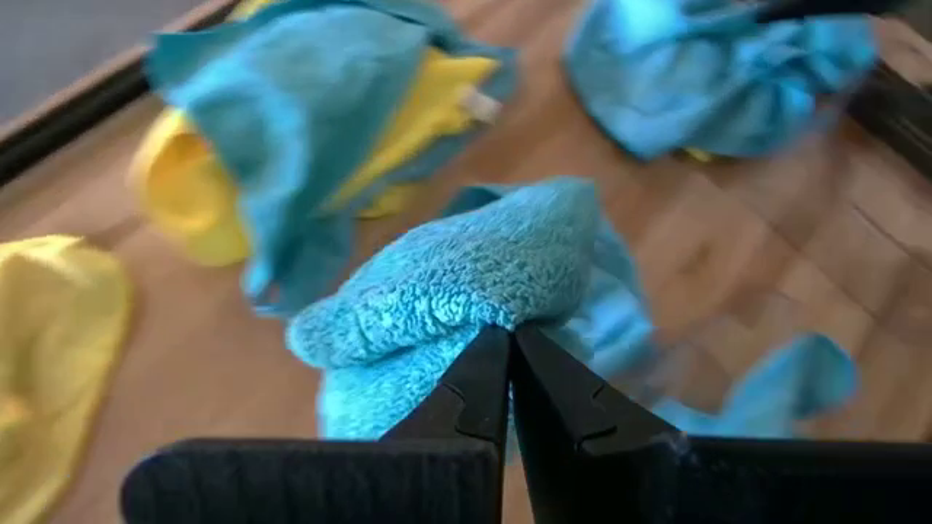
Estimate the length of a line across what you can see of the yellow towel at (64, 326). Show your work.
Real size ≈ 17.4 cm
Opposite edges: (64, 236), (64, 486)
Size in pixels = 486 - 236 = 250 px
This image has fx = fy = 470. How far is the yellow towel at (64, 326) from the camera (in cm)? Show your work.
Distance from the camera = focal length × real size / size in pixels = 470 × 17.4 / 250 = 32.7 cm
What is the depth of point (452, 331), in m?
0.11
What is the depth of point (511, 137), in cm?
45.2
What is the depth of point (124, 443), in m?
0.33
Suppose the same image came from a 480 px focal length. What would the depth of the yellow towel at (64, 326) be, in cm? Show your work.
Distance from the camera = focal length × real size / size in pixels = 480 × 17.4 / 250 = 33.4 cm
